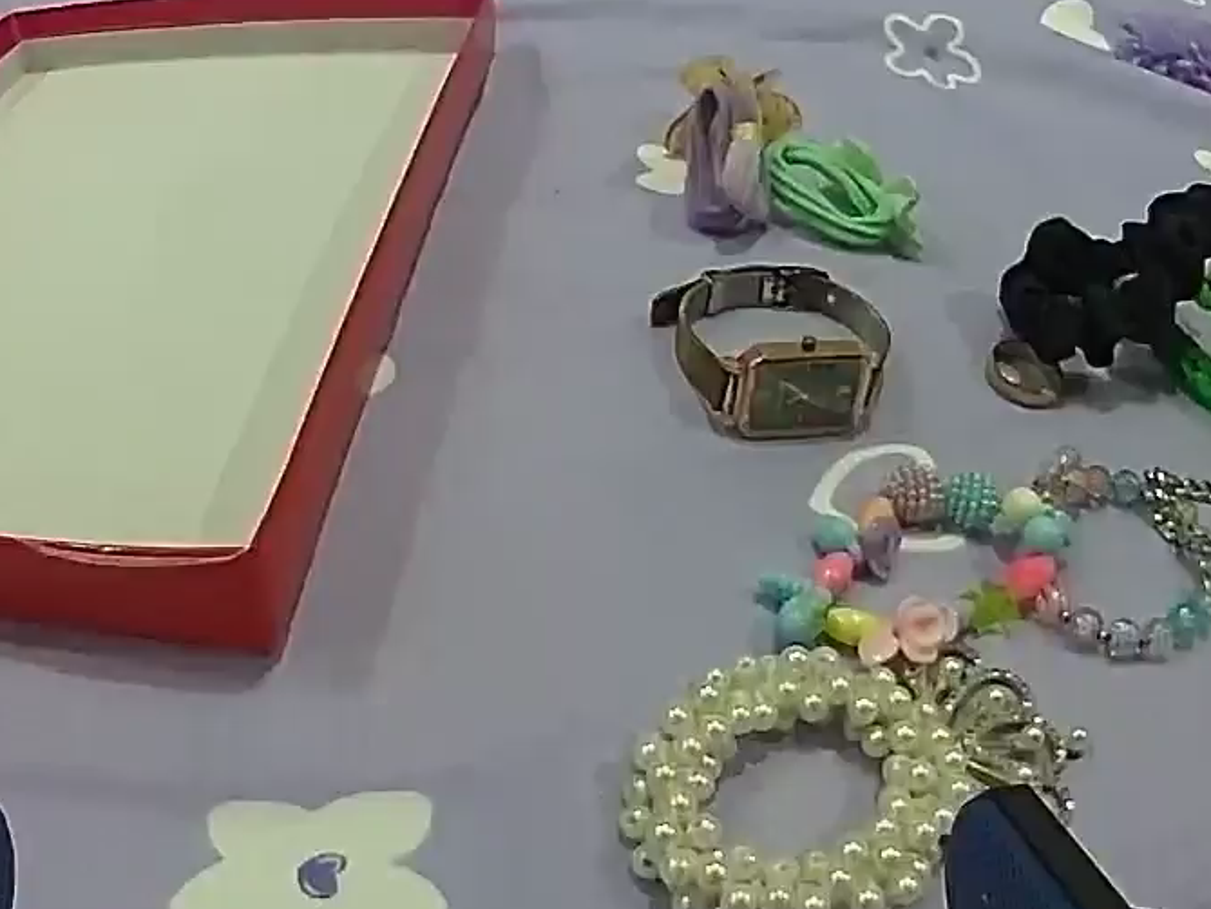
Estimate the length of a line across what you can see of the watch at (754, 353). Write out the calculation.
True span ≈ 5.3 cm
Endpoints: (676, 353), (887, 353)
Apparent span = 887 - 676 = 211 px
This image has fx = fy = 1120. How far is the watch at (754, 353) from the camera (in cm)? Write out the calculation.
Distance = focal length * true span / apparent span = 1120 * 5.3 / 211 = 28.1 cm
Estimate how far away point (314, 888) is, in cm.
16.4
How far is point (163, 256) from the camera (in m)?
0.321
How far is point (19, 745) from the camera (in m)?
0.195
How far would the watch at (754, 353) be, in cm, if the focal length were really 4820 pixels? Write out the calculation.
Distance = focal length * true span / apparent span = 4820 * 5.3 / 211 = 121.1 cm
